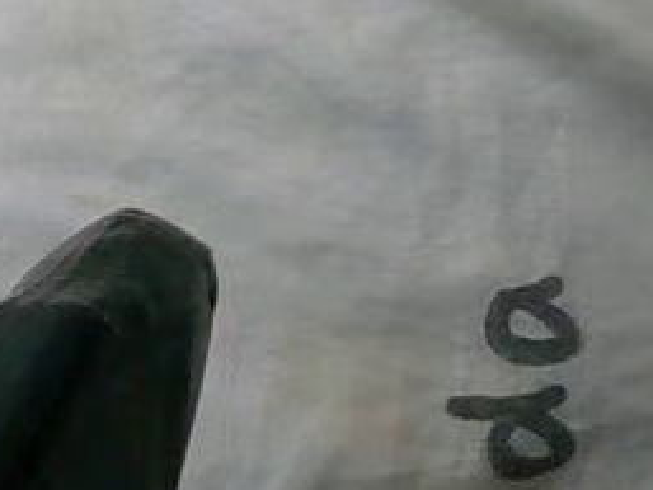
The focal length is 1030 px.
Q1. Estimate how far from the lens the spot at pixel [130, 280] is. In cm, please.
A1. approximately 8.3 cm

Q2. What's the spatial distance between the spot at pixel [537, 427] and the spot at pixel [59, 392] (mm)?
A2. approximately 107 mm

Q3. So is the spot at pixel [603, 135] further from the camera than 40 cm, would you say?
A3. no

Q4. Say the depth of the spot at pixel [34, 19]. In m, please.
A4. approximately 0.198 m

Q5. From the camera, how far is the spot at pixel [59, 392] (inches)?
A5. approximately 2.8 in

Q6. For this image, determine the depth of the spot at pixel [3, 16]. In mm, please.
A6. approximately 202 mm

